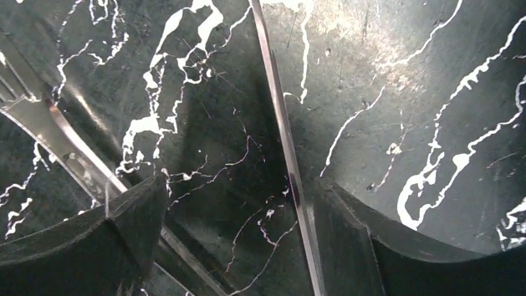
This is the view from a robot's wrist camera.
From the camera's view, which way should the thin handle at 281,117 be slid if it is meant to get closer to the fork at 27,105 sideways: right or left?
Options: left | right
left

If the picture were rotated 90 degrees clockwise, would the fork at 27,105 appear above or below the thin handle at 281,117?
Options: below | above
above

